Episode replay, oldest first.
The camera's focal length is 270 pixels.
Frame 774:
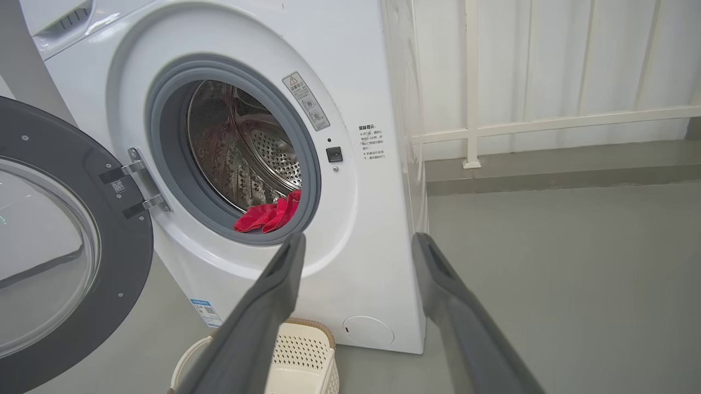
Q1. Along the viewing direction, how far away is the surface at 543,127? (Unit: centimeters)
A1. 96.9 cm.

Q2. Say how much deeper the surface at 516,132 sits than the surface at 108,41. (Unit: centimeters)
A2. Looks like 62.5 cm.

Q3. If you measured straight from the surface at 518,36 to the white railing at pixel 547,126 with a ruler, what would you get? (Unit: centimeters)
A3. Approximately 33.2 cm.

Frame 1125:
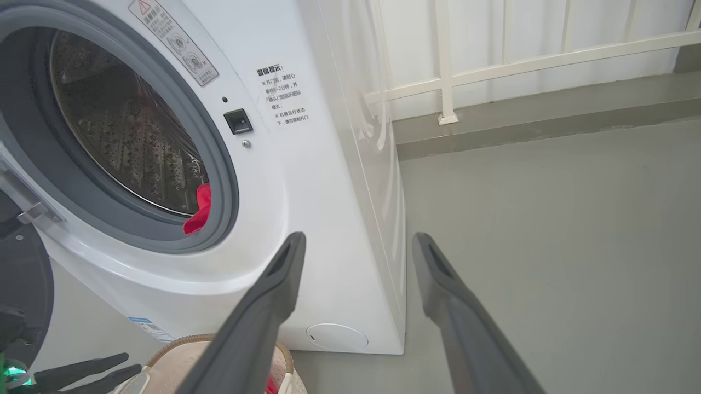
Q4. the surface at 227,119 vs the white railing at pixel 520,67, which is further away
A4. My answer is the white railing at pixel 520,67.

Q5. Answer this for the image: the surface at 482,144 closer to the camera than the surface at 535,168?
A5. No

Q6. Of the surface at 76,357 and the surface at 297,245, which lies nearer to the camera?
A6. Going with the surface at 297,245.

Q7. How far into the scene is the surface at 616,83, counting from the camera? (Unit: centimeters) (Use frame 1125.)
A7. Approximately 89.2 cm.

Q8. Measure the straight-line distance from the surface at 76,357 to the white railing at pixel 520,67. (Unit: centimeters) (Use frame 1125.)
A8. Close to 152.0 cm.

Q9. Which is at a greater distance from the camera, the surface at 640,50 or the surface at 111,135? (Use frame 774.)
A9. Probably the surface at 640,50.

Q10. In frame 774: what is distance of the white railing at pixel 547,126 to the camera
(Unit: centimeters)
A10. I'd estimate 96.0 cm.

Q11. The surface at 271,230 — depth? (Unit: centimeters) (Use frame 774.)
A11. I'd estimate 53.1 cm.

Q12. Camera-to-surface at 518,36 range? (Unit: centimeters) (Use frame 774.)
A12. I'd say 88.1 cm.

